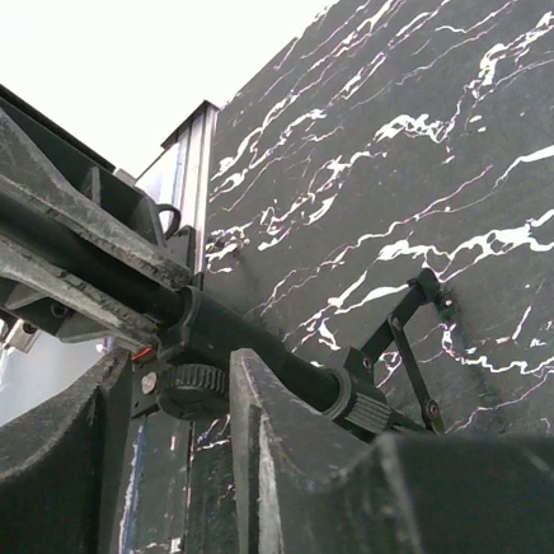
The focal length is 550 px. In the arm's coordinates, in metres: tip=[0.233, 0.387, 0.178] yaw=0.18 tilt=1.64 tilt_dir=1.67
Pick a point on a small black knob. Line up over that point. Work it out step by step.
Small black knob: at (192, 384)
Going straight down, the gripper lands at: (177, 359)
Offset right in the picture ≈ 0.001 m
Offset up in the picture ≈ -0.006 m
Picture right, in the arm's axes = (cos(yaw), sin(yaw)) = (cos(0.18), sin(0.18)) = (0.984, 0.179)
Picture up, in the arm's axes = (-sin(yaw), cos(yaw)) = (-0.179, 0.984)
Move = offset right × picture right + offset up × picture up = 0.001 × (0.984, 0.179) + (-0.006) × (-0.179, 0.984) = (0.002, -0.006) m
Target = tip + move = (0.233, 0.387) + (0.002, -0.006) = (0.235, 0.381) m
Distance to move = √(0.002² + (-0.006)²) = 0.006 m
Already lined up (within 0.02 m)? 0.006 < 0.02, so yes
